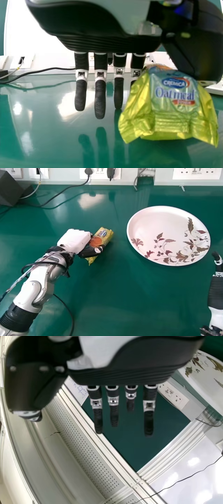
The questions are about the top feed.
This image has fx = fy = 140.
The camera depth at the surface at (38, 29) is 0.55 m.
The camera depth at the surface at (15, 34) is 0.54 m.
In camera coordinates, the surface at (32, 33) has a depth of 0.55 m.
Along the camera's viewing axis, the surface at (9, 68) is 0.50 m out.
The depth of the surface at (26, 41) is 0.55 m.
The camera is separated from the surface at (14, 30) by 0.53 m.
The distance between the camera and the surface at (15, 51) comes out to 0.55 m.
